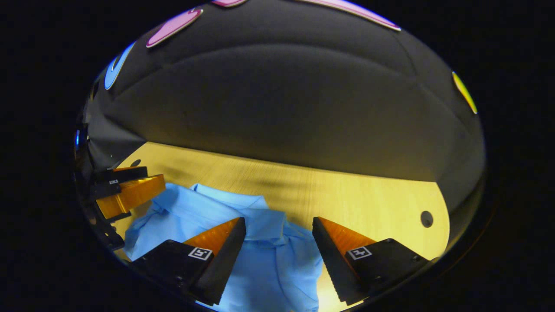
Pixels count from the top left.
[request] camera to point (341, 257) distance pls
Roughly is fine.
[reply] Looks like 6 cm.
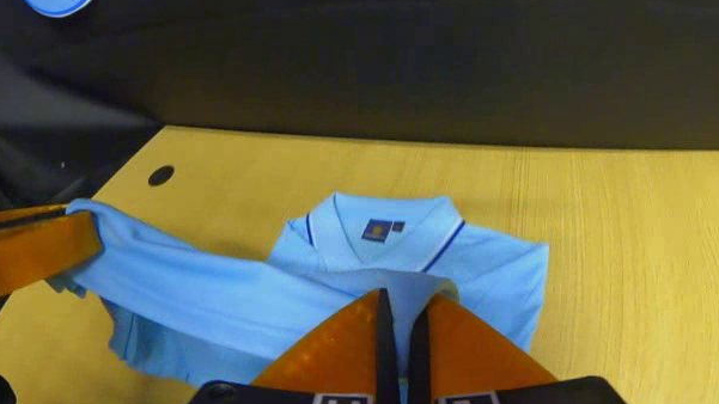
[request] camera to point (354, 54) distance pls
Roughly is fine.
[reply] Looks like 36 cm.
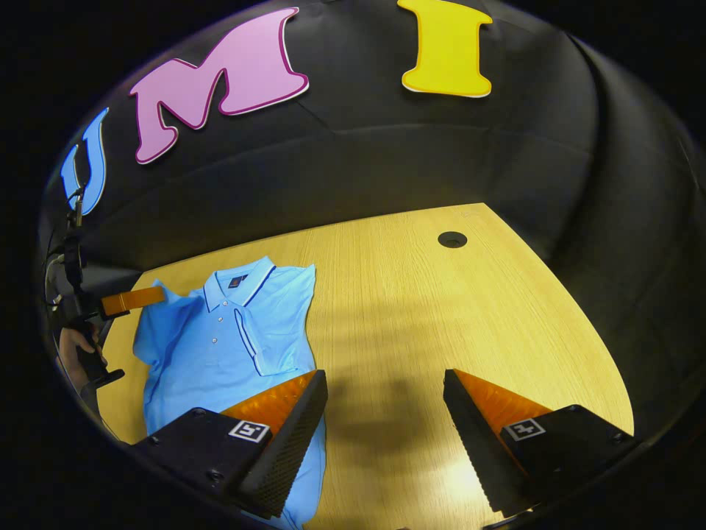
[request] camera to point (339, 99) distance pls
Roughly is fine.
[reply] Looks like 29 cm.
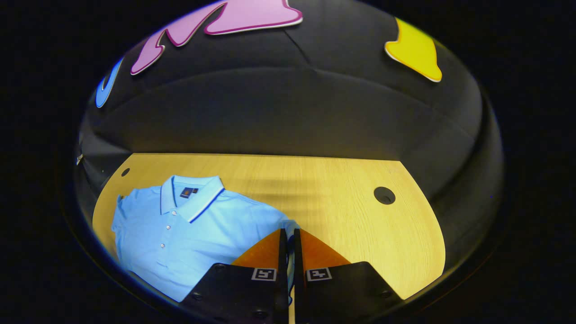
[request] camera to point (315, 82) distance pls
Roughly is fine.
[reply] Looks like 20 cm.
